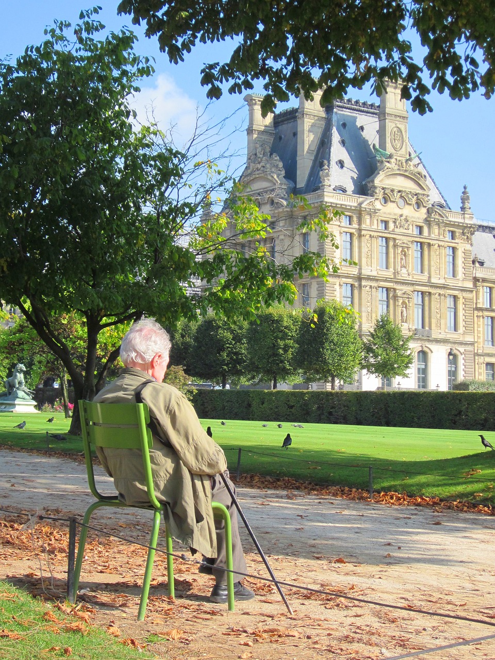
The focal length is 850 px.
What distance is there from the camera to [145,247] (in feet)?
55.2

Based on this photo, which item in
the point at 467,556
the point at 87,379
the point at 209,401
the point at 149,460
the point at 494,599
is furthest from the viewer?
the point at 209,401

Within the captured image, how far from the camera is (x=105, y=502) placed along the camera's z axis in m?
4.73

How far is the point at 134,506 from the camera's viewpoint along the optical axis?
468 cm

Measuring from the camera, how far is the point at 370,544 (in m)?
7.52

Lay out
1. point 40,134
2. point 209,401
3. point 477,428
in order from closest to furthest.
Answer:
point 40,134, point 477,428, point 209,401

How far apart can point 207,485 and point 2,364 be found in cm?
4463

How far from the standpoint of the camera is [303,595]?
5266 millimetres

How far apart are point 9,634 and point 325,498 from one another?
25.4 ft

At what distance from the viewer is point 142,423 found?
434 centimetres

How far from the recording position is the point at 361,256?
75.9 metres

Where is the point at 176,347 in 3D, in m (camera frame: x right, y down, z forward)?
(-5.61, 1.40, 66.50)

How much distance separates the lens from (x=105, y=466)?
15.7 feet

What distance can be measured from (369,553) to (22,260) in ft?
36.6

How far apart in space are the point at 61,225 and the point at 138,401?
485 inches

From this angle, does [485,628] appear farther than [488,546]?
No

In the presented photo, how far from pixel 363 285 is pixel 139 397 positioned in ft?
238

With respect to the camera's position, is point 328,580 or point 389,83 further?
point 389,83

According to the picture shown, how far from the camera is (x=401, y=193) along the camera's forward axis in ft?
255

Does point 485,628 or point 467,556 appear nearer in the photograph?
point 485,628

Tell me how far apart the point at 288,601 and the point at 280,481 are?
314 inches

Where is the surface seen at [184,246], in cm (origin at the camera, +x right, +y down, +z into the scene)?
(-157, -210, 2123)

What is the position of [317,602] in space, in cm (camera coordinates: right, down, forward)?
(42, 165, 512)
